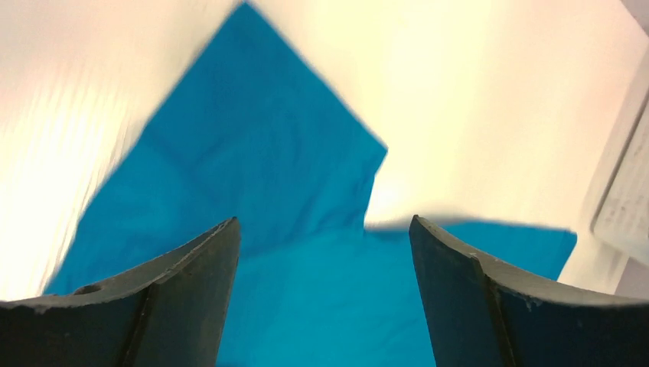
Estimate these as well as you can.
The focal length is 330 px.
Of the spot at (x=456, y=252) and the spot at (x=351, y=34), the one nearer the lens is the spot at (x=456, y=252).
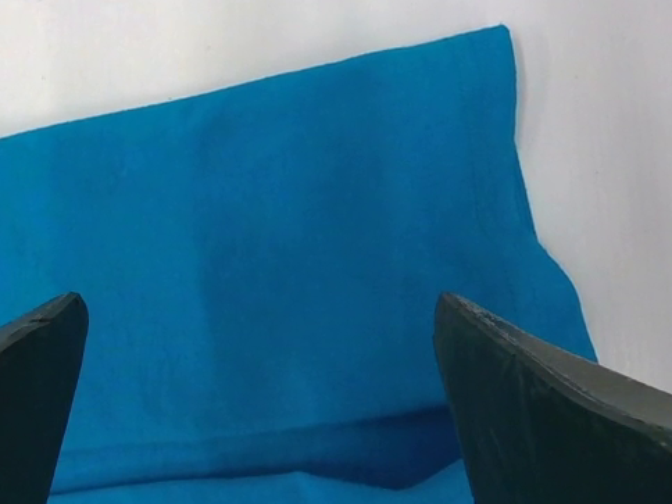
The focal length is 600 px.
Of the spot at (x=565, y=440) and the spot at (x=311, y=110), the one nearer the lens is the spot at (x=565, y=440).
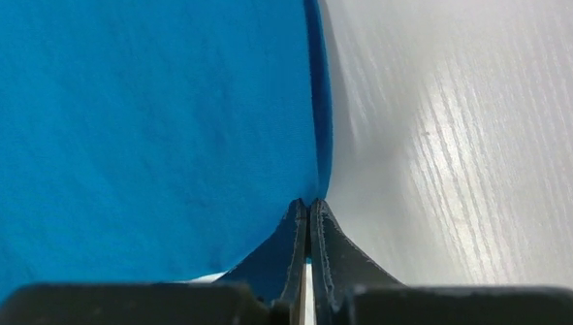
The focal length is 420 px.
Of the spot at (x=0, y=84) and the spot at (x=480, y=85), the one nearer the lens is the spot at (x=480, y=85).
